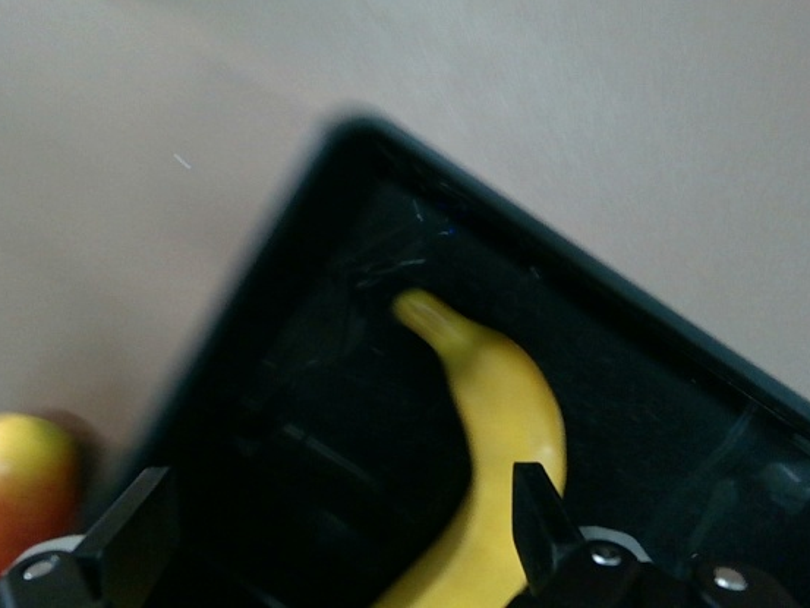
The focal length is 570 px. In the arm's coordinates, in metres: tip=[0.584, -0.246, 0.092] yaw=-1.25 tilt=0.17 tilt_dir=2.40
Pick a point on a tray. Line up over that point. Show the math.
Tray: pixel (337, 330)
Where the gripper would land: (392, 364)
Error right in the picture ≈ -0.024 m
Error up in the picture ≈ 0.015 m
Picture right, in the arm's axes = (cos(yaw), sin(yaw)) = (cos(-1.25), sin(-1.25)) = (0.315, -0.949)
Picture up, in the arm's axes = (-sin(yaw), cos(yaw)) = (0.949, 0.315)
Move = error right × picture right + error up × picture up = -0.024 × (0.315, -0.949) + 0.015 × (0.949, 0.315) = (0.007, 0.028) m
Goal = tip + move = (0.584, -0.246) + (0.007, 0.028) = (0.591, -0.218) m
Length of the move = √(0.007² + 0.028²) = 0.029 m
Lined up before the move (within 0.02 m)? 0.029 ≥ 0.02, so no
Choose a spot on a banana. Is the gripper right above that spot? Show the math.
Banana: pixel (504, 410)
Where the gripper would land: (392, 364)
Error right in the picture ≈ 0.049 m
Error up in the picture ≈ -0.006 m
Picture right, in the arm's axes = (cos(yaw), sin(yaw)) = (cos(-1.25), sin(-1.25)) = (0.315, -0.949)
Picture up, in the arm's axes = (-sin(yaw), cos(yaw)) = (0.949, 0.315)
Move = error right × picture right + error up × picture up = 0.049 × (0.315, -0.949) + (-0.006) × (0.949, 0.315) = (0.010, -0.048) m
Goal = tip + move = (0.584, -0.246) + (0.010, -0.048) = (0.594, -0.294) m
Length of the move = √(0.010² + (-0.048)²) = 0.049 m
Lined up (within 0.02 m)? 0.049 ≥ 0.02, so no
